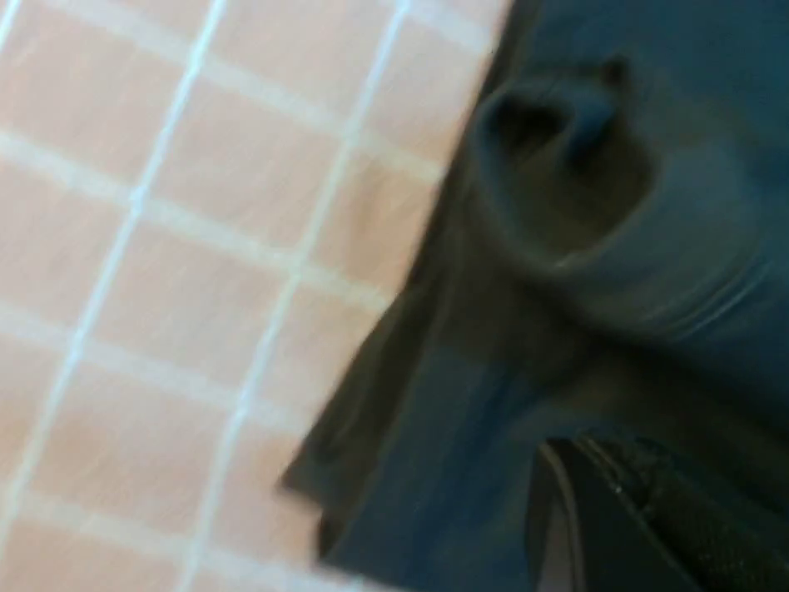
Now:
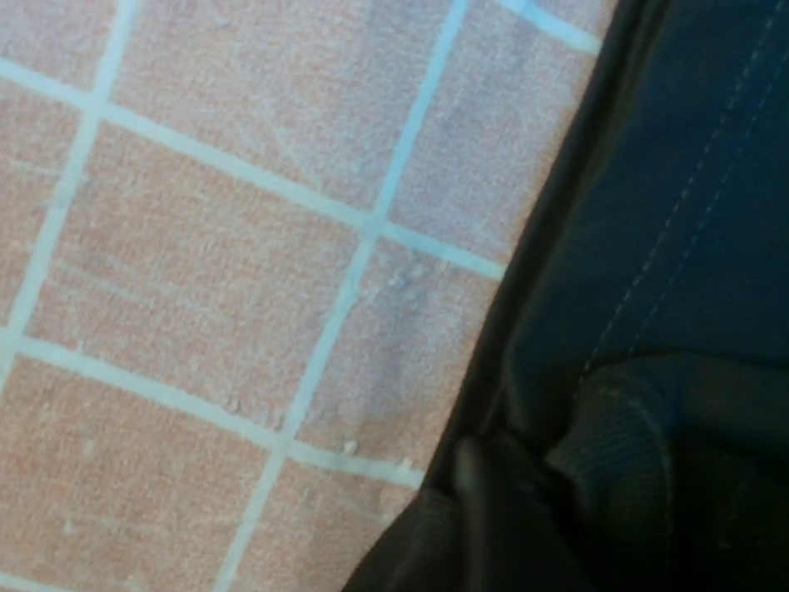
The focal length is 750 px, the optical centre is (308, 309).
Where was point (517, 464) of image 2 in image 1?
on the gripper
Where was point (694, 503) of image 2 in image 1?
on the gripper
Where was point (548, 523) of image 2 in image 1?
on the gripper
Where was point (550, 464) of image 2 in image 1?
moved
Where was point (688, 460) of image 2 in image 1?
on the gripper
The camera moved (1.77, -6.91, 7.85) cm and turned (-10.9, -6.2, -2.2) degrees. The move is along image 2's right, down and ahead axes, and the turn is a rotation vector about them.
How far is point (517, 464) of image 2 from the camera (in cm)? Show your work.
Match in image 1: it moves with the camera, so can't triangulate
Depth: about 10.6 cm
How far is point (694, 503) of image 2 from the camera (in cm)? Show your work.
Match in image 1: it moves with the camera, so can't triangulate
Depth: about 11.0 cm
